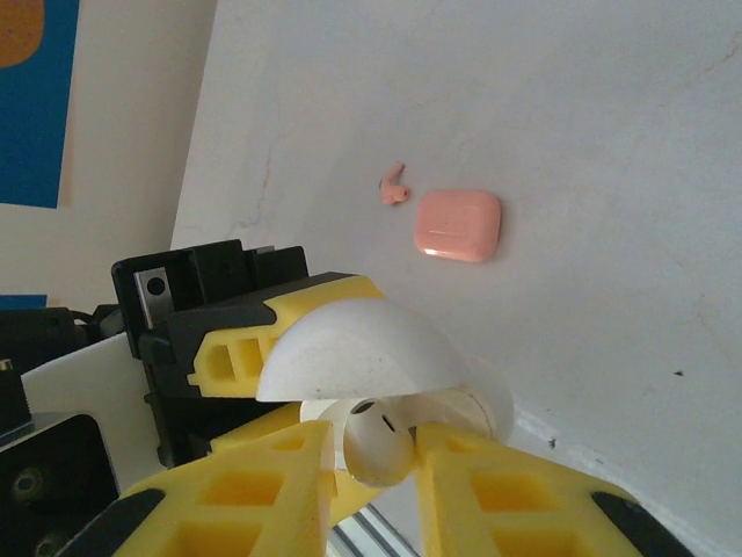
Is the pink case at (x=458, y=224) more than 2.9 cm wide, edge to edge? yep
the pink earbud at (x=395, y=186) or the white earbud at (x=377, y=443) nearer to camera the white earbud
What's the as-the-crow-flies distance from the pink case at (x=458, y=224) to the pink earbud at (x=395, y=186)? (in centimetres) 7.1 cm
